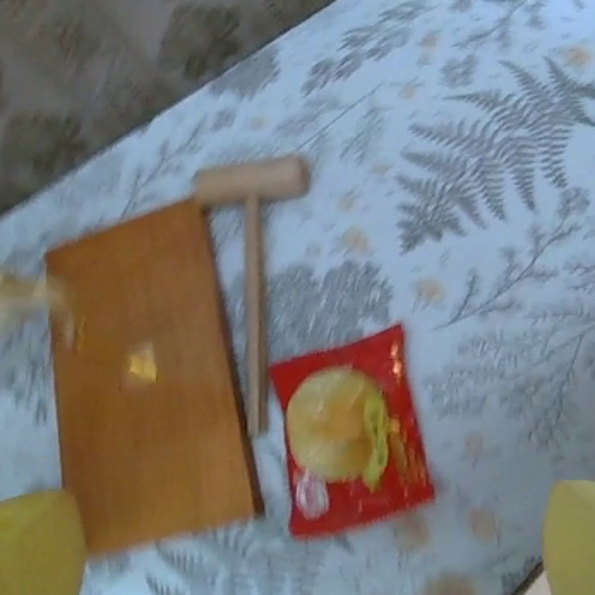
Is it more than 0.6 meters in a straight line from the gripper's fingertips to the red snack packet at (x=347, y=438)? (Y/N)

N.

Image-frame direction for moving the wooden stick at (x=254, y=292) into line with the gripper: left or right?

Right.

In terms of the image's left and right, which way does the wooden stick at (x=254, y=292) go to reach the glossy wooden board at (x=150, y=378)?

Left.

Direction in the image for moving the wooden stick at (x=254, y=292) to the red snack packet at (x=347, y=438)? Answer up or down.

Down.

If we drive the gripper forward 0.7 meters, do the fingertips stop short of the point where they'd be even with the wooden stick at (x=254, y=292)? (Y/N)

N.

